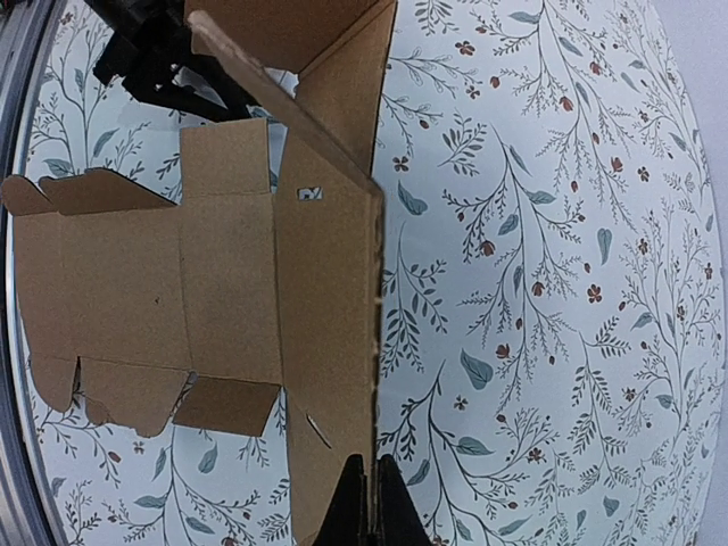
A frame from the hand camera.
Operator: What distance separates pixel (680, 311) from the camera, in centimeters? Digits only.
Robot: 30.5
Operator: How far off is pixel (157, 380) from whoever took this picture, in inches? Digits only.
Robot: 8.4
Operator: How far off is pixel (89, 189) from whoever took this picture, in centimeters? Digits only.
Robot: 17.8
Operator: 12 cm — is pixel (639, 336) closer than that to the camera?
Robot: No.
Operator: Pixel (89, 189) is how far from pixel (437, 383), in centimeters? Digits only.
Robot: 25.7
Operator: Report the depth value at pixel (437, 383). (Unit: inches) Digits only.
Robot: 10.4
